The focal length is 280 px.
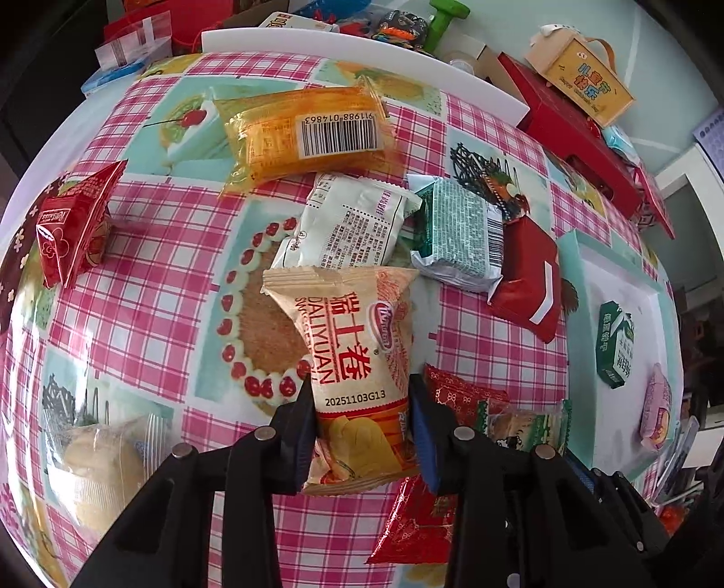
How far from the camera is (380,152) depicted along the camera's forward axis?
14.4 cm

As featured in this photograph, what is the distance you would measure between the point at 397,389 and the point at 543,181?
0.260 meters

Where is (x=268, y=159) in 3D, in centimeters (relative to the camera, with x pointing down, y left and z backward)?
(-7.8, 4.8, -12.3)

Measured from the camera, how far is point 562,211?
0.214 m

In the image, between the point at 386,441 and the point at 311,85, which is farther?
the point at 311,85

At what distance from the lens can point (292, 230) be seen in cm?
14.5

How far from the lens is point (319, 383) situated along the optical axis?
9.2 centimetres

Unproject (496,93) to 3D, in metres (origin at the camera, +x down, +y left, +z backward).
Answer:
(-0.249, -0.155, -0.216)

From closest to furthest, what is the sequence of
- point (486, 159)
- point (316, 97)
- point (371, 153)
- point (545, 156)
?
point (316, 97) → point (371, 153) → point (486, 159) → point (545, 156)

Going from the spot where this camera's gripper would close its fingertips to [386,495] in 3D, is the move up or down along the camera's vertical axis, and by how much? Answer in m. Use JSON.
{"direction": "down", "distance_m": 0.061}

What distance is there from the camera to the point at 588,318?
6.09 inches

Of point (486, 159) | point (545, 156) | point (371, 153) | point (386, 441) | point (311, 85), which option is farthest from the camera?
point (545, 156)

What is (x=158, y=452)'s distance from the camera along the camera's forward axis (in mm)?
99

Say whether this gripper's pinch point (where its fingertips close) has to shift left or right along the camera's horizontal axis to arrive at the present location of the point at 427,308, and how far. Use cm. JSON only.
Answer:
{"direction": "right", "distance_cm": 3.8}

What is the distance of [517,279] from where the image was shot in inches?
5.94

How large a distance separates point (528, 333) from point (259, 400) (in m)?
0.174

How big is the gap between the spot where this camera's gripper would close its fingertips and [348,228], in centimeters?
7.6

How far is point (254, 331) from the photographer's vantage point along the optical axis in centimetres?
12.8

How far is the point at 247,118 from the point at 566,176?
0.321m

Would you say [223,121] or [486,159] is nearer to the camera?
[223,121]

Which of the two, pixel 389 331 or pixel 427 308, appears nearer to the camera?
pixel 389 331

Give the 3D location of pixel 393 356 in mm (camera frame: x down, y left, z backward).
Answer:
(16, -12, -98)

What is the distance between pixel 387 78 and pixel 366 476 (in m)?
0.295

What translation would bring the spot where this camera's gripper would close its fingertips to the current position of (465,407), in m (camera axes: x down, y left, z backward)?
(0.016, -0.055, -0.002)

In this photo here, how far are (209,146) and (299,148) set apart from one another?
0.264 feet

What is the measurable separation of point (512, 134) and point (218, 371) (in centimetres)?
32.6

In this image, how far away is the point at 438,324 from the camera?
0.153m
